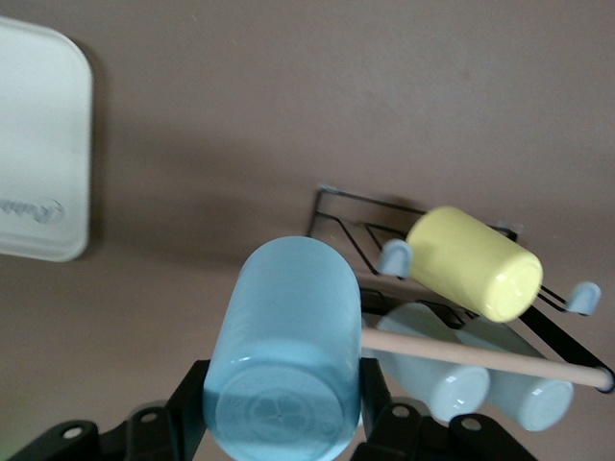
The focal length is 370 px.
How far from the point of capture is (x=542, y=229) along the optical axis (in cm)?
42.9

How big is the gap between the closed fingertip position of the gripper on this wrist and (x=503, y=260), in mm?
191

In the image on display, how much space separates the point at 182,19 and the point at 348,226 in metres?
0.255

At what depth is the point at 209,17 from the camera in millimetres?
335

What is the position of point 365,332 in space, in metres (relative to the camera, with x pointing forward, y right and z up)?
(0.242, 0.036, -0.064)

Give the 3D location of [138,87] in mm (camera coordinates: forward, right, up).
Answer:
(350, -162, 139)

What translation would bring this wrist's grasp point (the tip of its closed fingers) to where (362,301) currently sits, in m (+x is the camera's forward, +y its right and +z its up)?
(0.270, 0.071, -0.015)

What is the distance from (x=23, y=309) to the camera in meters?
0.416

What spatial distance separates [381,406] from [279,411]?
3.3cm

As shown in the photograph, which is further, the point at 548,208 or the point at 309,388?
the point at 548,208

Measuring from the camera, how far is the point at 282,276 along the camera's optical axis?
0.159 m

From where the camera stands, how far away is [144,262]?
1.341ft

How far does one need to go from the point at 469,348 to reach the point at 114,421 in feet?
1.490

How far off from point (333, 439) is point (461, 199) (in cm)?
34.3

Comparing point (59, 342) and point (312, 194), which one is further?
point (59, 342)

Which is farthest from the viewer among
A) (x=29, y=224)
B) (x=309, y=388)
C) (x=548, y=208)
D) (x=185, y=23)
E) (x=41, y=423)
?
(x=41, y=423)

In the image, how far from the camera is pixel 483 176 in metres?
0.403

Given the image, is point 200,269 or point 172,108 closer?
point 172,108

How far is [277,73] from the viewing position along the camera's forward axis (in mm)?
355

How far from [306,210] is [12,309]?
348mm

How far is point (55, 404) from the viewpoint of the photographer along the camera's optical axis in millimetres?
462

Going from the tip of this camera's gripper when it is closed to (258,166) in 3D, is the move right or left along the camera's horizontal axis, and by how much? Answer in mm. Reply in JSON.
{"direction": "left", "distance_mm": 43}

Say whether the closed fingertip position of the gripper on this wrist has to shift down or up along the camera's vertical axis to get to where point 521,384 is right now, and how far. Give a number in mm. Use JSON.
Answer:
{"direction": "down", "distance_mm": 68}

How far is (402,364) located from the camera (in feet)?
1.072

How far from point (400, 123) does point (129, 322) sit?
375 millimetres

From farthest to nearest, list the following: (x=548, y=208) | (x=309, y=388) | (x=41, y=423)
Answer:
(x=41, y=423)
(x=548, y=208)
(x=309, y=388)

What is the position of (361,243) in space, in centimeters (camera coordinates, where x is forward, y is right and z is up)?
(41.8, 5.7, -1.0)
